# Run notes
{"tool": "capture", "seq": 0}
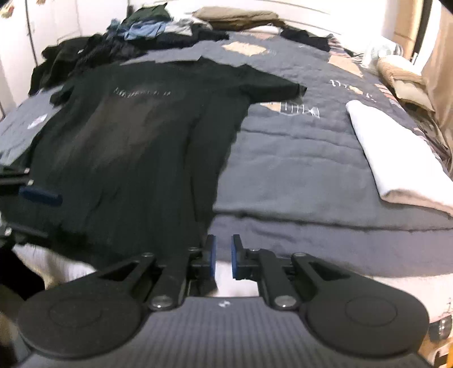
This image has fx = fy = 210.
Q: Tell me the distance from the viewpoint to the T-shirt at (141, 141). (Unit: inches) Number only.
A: 13.0
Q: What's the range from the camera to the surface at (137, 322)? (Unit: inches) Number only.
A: 1.7
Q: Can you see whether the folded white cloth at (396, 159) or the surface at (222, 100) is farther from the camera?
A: surface at (222, 100)
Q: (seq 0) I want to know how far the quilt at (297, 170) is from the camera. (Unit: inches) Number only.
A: 12.2
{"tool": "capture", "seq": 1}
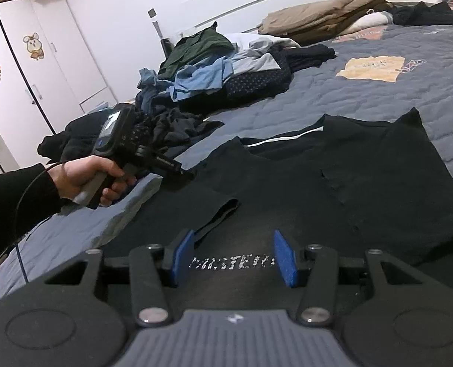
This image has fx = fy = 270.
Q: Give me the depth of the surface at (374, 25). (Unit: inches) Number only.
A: 40.3
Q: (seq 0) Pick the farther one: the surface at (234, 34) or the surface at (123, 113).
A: surface at (234, 34)
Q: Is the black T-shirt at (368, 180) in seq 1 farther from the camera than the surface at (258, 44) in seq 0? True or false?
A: False
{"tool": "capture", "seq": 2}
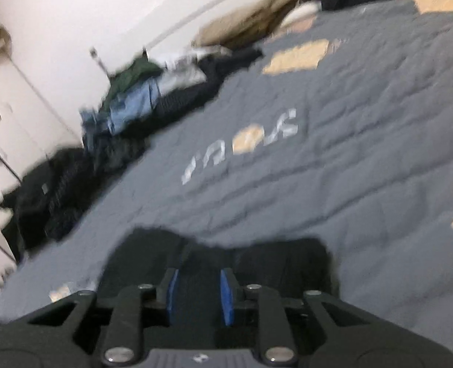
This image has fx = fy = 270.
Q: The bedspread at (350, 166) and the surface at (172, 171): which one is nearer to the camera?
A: bedspread at (350, 166)
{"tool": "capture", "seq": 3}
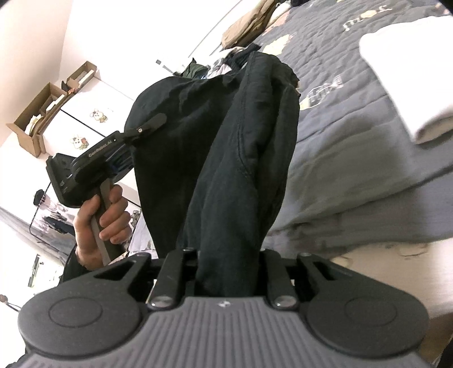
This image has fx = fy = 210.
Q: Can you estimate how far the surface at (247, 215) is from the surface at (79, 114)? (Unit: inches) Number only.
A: 112.4
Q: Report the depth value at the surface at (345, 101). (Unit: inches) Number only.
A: 9.2
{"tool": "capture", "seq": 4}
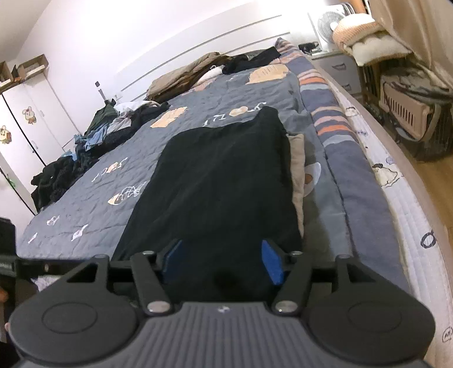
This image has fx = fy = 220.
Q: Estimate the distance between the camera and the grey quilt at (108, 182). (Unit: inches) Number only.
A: 26.3
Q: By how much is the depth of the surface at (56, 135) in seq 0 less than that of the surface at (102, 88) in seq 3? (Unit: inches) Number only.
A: 79.1
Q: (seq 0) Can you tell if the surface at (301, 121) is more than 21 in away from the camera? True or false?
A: False
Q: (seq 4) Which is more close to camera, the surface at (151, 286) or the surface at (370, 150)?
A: surface at (151, 286)
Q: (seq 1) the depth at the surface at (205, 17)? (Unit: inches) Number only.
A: 64.3
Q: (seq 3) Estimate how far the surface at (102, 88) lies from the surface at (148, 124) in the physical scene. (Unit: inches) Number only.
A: 118.6
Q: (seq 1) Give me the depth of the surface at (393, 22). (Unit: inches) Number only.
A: 37.4
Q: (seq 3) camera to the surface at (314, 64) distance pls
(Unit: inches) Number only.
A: 13.3
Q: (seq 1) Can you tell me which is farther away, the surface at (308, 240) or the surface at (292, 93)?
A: surface at (292, 93)
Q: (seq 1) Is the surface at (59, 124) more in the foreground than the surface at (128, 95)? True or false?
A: True
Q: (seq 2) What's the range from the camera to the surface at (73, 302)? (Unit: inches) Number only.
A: 2.9
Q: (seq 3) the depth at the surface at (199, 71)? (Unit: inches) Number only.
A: 44.4
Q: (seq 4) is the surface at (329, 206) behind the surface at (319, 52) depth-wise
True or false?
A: False
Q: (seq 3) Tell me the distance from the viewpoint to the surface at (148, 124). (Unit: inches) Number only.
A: 8.5
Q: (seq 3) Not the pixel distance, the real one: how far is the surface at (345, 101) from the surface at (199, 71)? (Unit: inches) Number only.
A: 44.2
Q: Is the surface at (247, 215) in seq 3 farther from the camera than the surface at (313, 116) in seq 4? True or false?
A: False
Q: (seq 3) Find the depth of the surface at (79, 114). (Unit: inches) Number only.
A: 81.6
